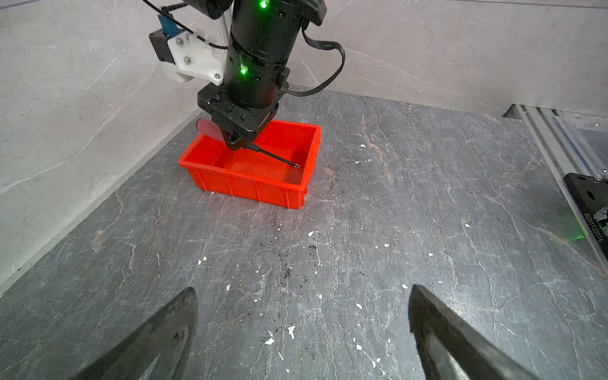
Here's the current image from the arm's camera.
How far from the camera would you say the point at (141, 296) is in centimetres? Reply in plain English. The distance from the camera to the point at (141, 296) is 26.4 cm.
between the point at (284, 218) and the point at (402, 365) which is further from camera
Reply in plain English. Given the point at (284, 218) and the point at (402, 365), the farther one from the lens is the point at (284, 218).
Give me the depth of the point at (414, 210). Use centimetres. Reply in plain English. The picture puts the point at (414, 210) at a depth of 32.8 cm.
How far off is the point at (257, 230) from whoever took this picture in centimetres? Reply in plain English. Seen from the camera, the point at (257, 230) lies at a depth of 31.5 cm.
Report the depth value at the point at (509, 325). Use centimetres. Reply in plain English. Relative to the camera, the point at (509, 325) sits at a depth of 23.2 cm.
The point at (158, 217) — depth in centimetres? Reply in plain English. The depth of the point at (158, 217) is 33.7 cm.
